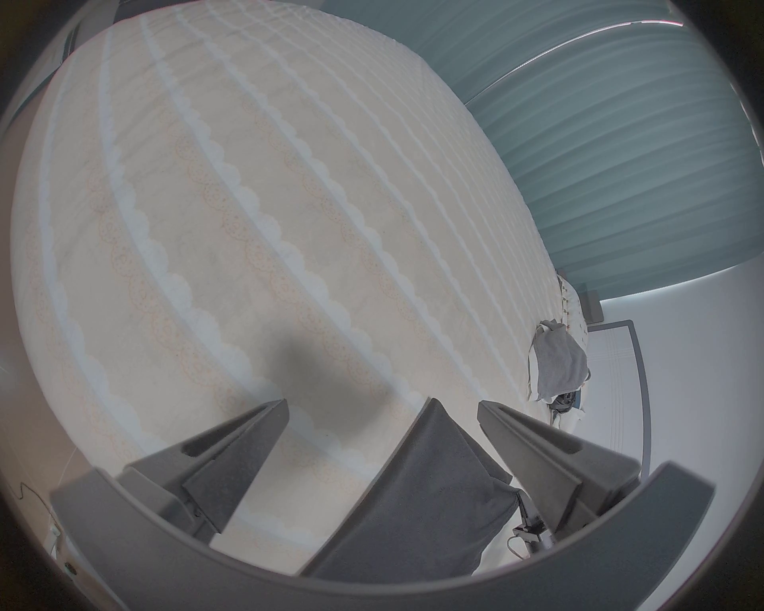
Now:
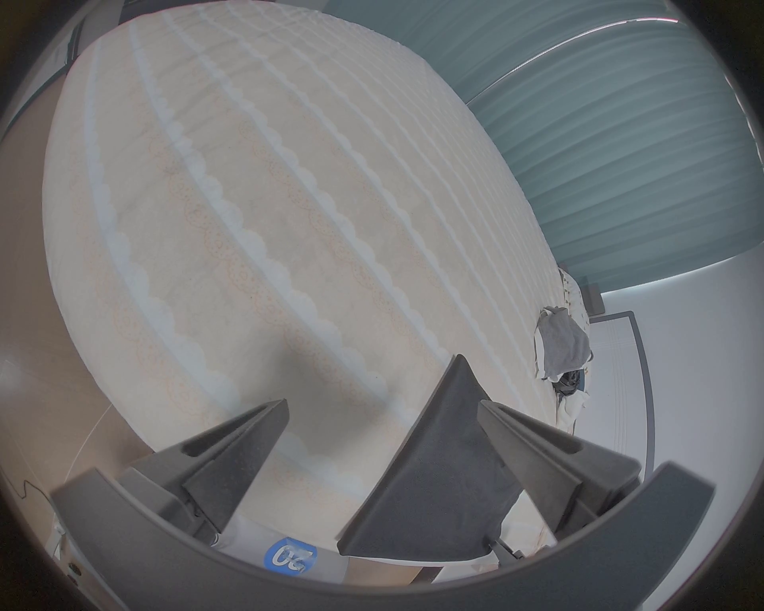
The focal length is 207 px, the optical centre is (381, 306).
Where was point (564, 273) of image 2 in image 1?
[562, 281]
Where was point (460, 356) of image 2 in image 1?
[434, 400]
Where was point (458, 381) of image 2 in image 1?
[430, 429]
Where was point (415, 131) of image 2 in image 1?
[399, 131]
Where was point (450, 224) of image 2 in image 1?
[433, 240]
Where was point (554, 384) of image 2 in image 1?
[548, 404]
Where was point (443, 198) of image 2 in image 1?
[427, 209]
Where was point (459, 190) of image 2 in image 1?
[448, 198]
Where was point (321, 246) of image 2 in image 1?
[257, 286]
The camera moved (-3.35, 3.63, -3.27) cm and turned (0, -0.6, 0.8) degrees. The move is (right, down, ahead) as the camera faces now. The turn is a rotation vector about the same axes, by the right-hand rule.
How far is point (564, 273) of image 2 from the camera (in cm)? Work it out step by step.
Match in image 1: (562, 281)
Lens distortion: too large to triangulate
Estimated depth: about 104.3 cm
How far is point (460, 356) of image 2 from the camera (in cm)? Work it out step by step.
Match in image 1: (434, 400)
Lens distortion: too large to triangulate
Estimated depth: about 22.3 cm
